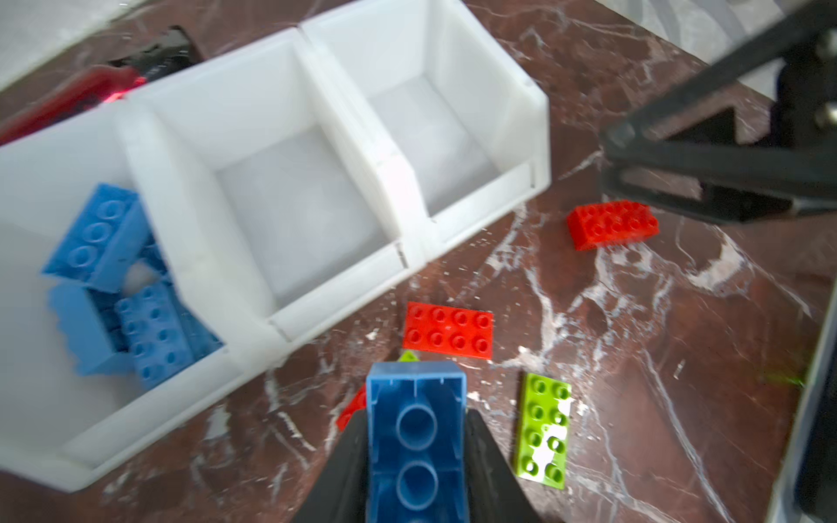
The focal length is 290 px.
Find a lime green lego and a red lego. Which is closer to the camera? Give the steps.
Lime green lego: pixel (545, 402), depth ≈ 20.9 cm
Red lego: pixel (614, 222), depth ≈ 23.9 cm
Comparison: 20.9 < 23.9
Closer: lime green lego
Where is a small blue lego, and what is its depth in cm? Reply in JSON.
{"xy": [88, 320], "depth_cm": 18.8}
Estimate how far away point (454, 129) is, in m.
0.29
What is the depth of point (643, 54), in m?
0.33
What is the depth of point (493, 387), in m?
0.22
